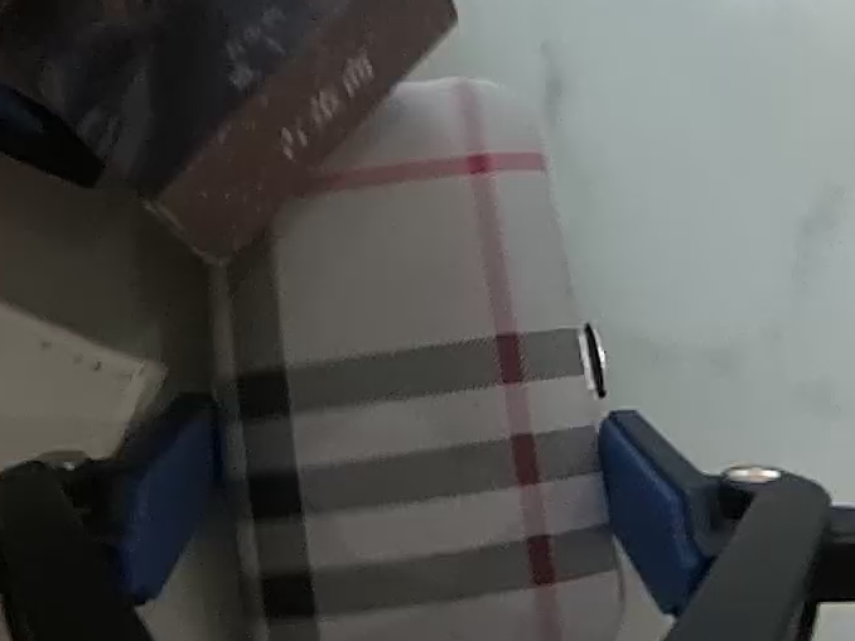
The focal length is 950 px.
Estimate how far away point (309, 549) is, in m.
0.117
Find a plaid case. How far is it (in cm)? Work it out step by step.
Position in the image: (402, 384)
Edges: (222, 408), (583, 359)
Apparent span = √((583 - 222)² + (408 - 359)²) = 364 px
Physical span ≈ 4.9 cm
Depth = focal length · physical span / apparent span = 950 · 4.9 / 364 = 12.8 cm
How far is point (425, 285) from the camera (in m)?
0.128
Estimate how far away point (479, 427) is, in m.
0.122
